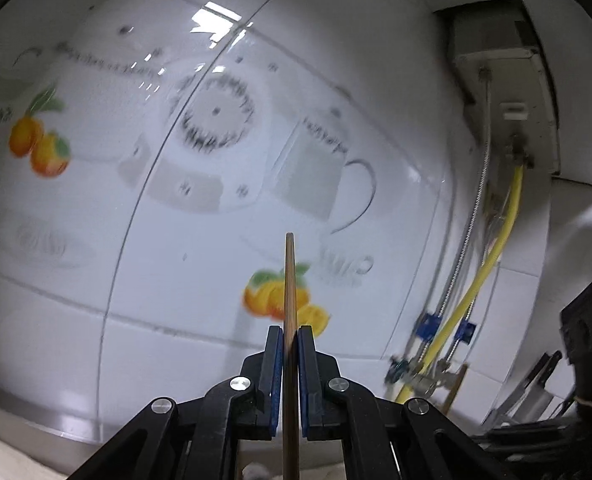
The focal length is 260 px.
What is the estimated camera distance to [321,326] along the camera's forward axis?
24.6 cm

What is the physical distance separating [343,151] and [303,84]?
0.238ft

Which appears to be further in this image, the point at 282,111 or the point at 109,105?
the point at 282,111

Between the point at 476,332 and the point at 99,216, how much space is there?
0.653 meters

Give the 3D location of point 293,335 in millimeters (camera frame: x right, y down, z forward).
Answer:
(-1, 45, 118)

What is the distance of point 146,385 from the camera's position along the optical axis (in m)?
0.157

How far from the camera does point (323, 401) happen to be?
0.070 meters

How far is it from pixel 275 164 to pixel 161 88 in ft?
0.348

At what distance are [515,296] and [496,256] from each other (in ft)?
0.664

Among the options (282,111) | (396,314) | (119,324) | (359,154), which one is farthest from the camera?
(396,314)

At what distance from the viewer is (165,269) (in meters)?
0.161

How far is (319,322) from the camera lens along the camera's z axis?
0.243m

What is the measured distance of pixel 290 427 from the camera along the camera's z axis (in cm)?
9.3

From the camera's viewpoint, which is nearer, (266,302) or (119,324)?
(119,324)

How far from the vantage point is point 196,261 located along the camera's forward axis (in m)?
0.173

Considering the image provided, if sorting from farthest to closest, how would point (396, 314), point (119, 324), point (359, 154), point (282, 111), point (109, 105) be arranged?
point (396, 314) > point (359, 154) > point (282, 111) > point (119, 324) > point (109, 105)

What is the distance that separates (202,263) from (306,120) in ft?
0.474

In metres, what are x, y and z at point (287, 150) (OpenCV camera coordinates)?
(-0.006, -0.072, 0.200)

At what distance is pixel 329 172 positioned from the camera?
0.225 metres

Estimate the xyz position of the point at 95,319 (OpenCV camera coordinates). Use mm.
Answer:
(-139, 51, 135)

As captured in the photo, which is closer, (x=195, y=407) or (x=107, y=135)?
(x=195, y=407)

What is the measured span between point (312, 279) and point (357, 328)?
0.096 meters

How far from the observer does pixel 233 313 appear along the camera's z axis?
0.193 meters
